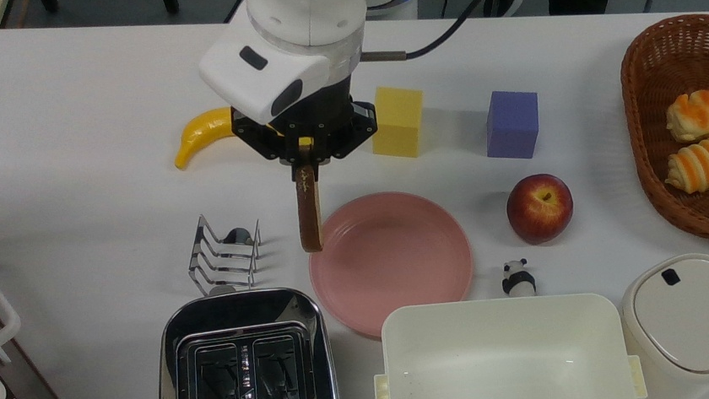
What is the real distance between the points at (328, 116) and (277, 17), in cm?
11.9
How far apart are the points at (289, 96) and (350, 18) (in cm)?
7.2
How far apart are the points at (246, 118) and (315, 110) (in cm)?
8.3
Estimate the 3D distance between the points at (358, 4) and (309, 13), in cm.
4.1
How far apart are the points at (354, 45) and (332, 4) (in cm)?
5.7
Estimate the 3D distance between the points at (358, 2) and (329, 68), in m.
0.054
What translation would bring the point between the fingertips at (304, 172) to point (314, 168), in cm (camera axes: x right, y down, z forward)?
1.4, 0.0, -2.4
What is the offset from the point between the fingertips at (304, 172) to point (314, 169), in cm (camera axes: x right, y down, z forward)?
1.4, 0.1, -2.4
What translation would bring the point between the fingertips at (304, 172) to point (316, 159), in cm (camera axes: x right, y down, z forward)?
1.9, -0.6, -4.2
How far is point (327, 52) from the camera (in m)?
0.549
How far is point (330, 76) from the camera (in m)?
0.575
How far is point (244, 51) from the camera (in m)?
0.545
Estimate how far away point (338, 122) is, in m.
0.677
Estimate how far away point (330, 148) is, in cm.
71.8
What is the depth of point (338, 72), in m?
0.577
